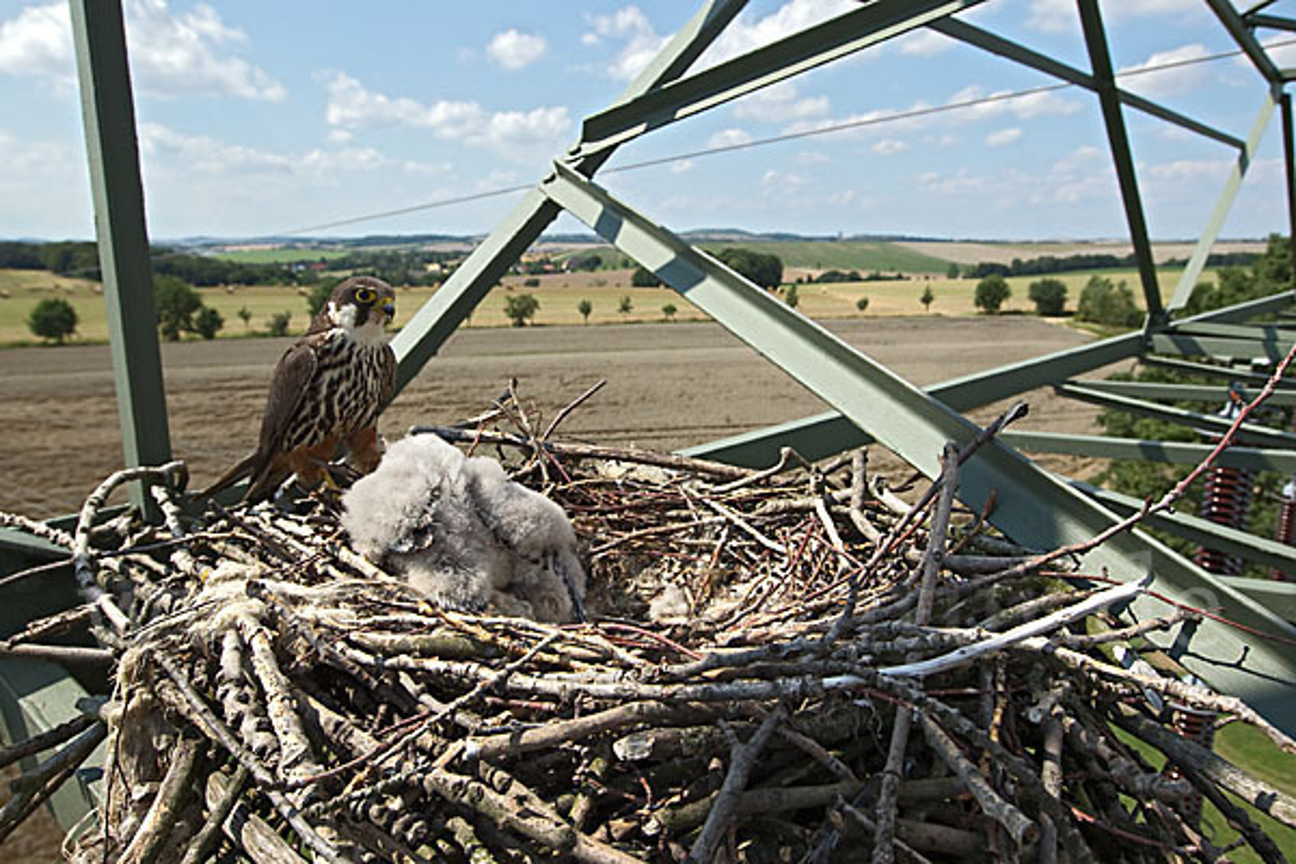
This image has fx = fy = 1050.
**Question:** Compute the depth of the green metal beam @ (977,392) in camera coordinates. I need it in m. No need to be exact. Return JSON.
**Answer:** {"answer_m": 2.2}

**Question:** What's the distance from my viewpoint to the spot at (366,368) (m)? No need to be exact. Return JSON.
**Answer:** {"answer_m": 1.6}

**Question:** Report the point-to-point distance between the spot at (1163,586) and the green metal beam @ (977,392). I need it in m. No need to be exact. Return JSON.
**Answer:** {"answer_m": 1.0}

